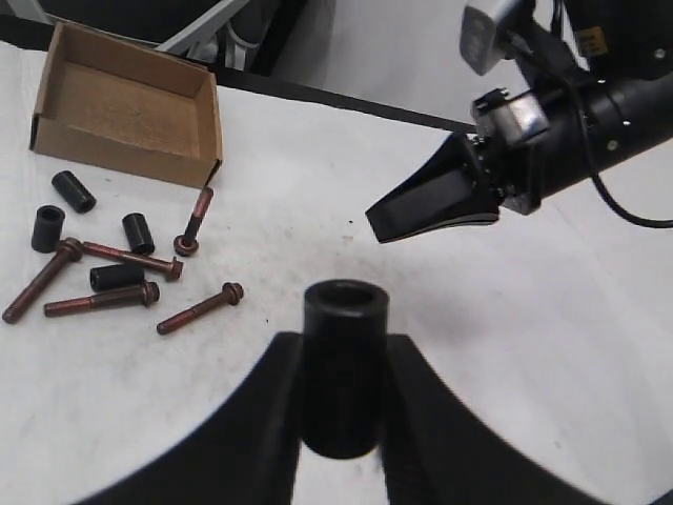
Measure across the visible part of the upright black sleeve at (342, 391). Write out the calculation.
Physical size ≈ 3.7 cm
Opposite edges: (340, 459), (347, 280)
Size in the image = √((347 − 340)² + (459 − 280)²) = 179 px
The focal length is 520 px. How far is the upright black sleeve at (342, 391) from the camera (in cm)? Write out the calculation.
Depth = focal length × physical size ÷ size in the image = 520 × 3.7 ÷ 179 = 10.7 cm
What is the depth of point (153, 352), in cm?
36.6
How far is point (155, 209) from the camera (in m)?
0.456
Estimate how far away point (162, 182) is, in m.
0.483
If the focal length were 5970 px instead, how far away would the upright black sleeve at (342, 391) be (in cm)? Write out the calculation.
Depth = focal length × physical size ÷ size in the image = 5970 × 3.7 ÷ 179 = 123.4 cm
